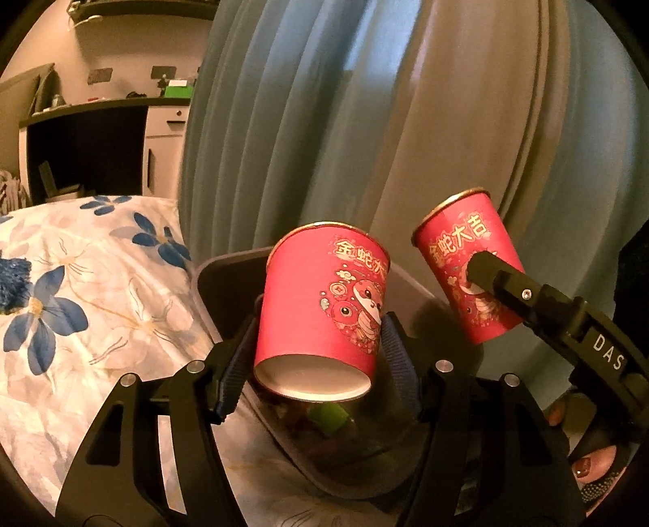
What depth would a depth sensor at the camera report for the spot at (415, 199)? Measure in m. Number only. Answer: 0.34
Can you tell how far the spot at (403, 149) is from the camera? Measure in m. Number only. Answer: 0.34
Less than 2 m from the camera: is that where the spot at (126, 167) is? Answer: yes
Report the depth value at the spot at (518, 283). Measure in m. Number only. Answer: 0.09
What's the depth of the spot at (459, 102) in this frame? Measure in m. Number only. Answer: 0.25
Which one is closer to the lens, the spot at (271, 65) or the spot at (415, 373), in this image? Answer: spot at (415, 373)
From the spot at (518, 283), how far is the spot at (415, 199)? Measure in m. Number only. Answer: 0.28
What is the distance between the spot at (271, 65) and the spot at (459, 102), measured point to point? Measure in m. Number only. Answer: 0.45
